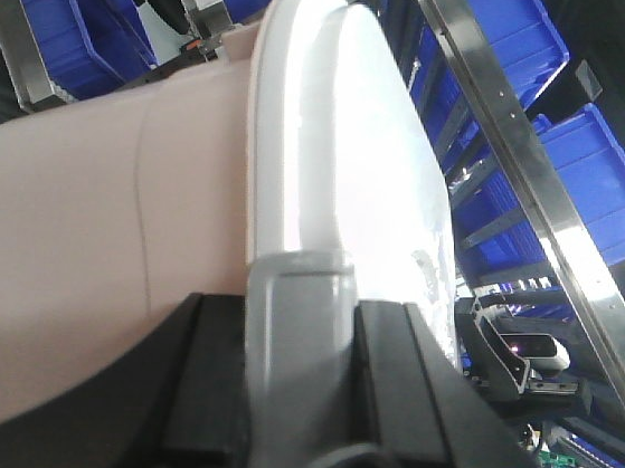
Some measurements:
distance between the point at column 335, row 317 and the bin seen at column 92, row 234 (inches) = 3
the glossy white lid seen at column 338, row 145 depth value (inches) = 4
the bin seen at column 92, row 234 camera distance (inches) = 5
